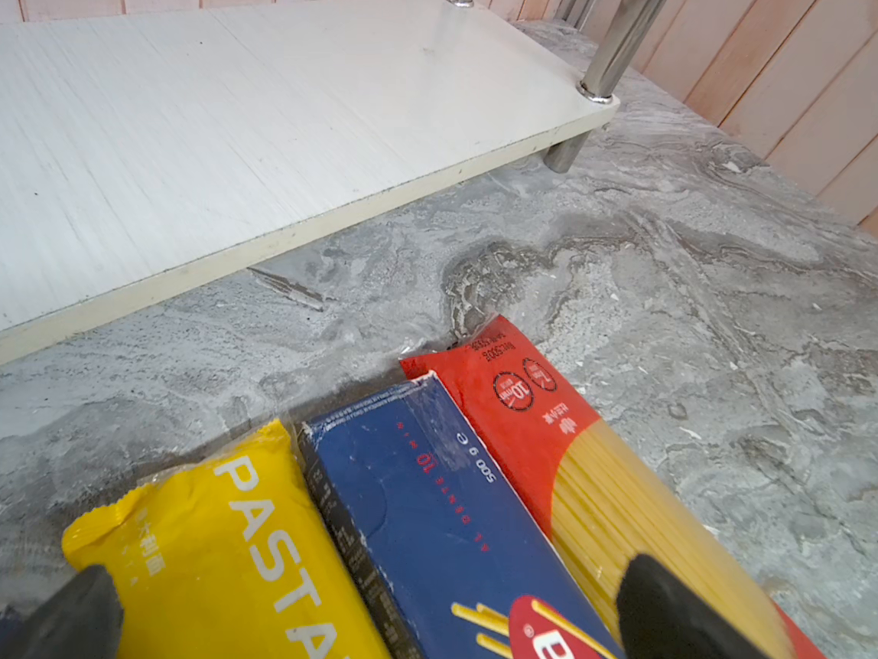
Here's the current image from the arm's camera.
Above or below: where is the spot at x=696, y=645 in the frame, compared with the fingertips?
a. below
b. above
a
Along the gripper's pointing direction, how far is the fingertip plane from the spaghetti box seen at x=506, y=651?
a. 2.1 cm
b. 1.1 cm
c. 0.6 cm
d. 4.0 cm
d
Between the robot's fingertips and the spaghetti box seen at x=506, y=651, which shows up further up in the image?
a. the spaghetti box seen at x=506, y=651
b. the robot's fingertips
b
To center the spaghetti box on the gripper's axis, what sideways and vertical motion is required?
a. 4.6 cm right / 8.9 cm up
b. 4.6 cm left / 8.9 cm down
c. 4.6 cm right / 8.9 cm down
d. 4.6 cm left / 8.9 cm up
c
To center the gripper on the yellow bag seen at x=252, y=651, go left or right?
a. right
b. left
b
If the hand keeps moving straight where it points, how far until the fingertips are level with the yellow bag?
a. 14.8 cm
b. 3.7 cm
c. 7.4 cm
b
